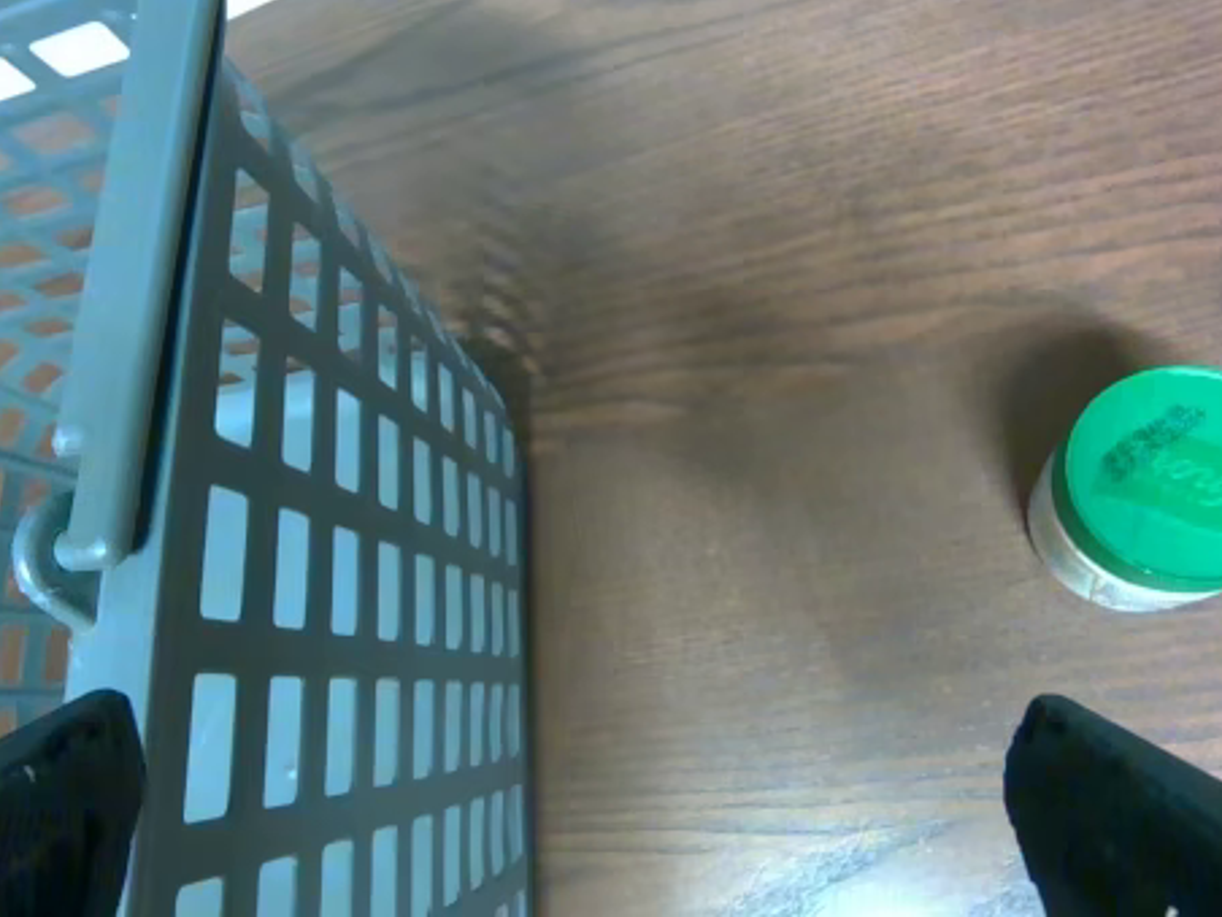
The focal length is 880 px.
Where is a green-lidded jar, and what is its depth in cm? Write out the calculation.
Location: (1174, 509)
Endpoints: (1128, 380), (1215, 590)
Size in pixels = sqrt((1215 - 1128)^2 + (590 - 380)^2) = 227 px
Real size: about 6.4 cm
Depth = focal length * real size / size in pixels = 880 * 6.4 / 227 = 24.8 cm
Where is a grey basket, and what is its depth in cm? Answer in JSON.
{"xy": [44, 266], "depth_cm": 32.6}
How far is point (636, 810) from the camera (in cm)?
35.8
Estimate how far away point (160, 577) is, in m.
0.132
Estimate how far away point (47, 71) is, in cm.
23.5
